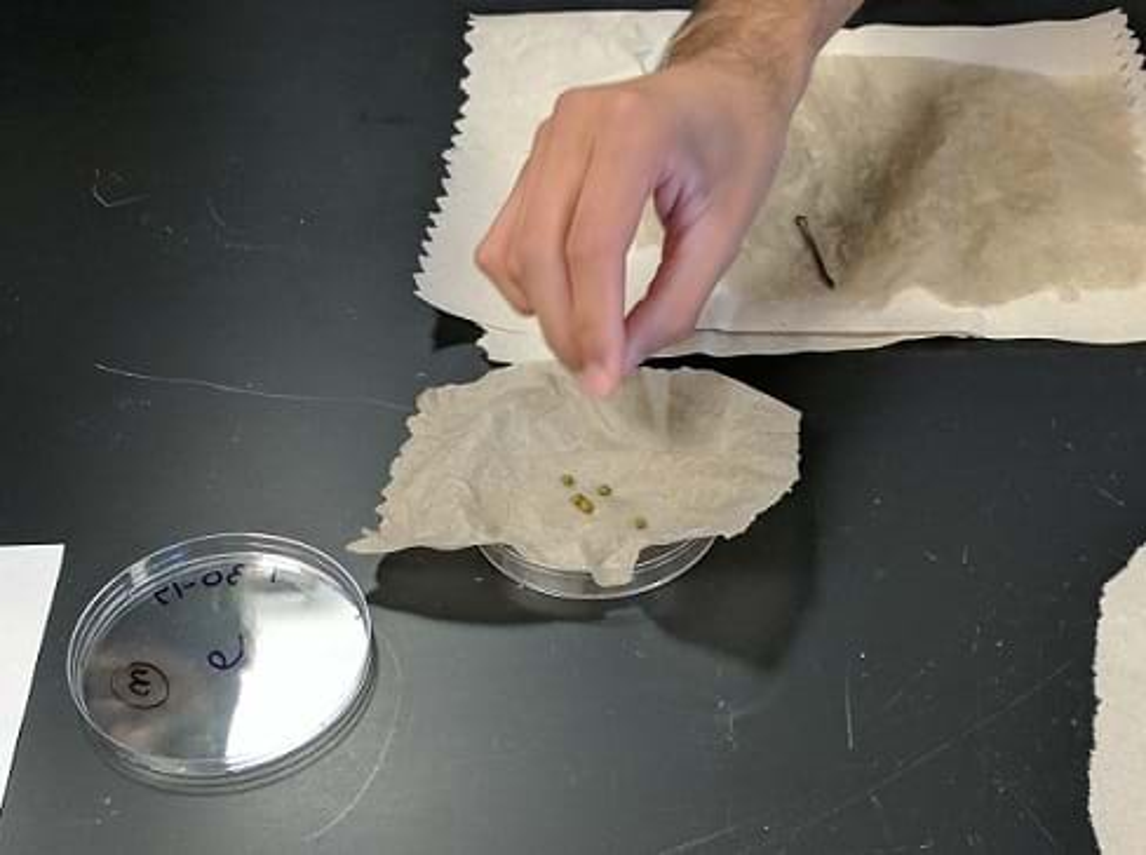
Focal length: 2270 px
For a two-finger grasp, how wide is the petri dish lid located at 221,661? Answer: 94 millimeters.
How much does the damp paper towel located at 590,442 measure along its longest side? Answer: 133 millimeters.
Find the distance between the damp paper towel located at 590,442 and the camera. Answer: 747 millimeters.
